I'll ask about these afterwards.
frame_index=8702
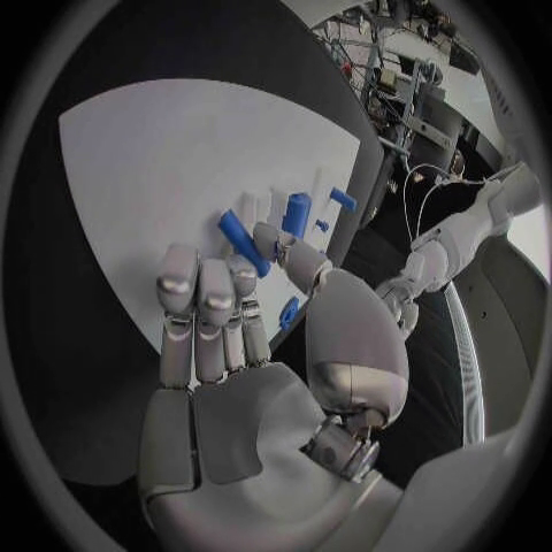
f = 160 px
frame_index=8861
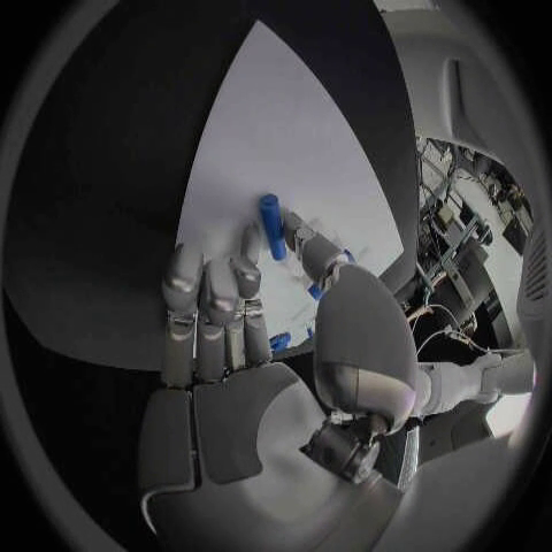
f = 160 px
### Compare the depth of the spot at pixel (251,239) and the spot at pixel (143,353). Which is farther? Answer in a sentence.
I'd go with the spot at pixel (143,353).

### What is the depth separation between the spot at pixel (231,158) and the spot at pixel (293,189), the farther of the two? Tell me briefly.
2.9 centimetres, approximately.

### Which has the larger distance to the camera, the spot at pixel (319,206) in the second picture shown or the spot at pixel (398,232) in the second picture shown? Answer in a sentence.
The spot at pixel (398,232) in the second picture shown is the more distant one.

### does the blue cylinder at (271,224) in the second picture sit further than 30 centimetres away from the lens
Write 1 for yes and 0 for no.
0

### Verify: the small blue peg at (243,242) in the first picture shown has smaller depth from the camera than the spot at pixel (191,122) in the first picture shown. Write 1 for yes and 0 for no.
0

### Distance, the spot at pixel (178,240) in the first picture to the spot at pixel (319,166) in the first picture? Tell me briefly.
Estimated: 17.7 centimetres.

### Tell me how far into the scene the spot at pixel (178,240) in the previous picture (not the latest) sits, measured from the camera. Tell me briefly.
Maybe 9.7 centimetres.

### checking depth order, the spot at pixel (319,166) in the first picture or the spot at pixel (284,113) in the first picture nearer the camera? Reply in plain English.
Should be the spot at pixel (284,113) in the first picture.

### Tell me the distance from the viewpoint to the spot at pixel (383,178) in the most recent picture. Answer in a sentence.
It's about 12.8 centimetres away.

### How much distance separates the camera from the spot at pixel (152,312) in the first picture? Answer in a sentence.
That's 10.2 centimetres.

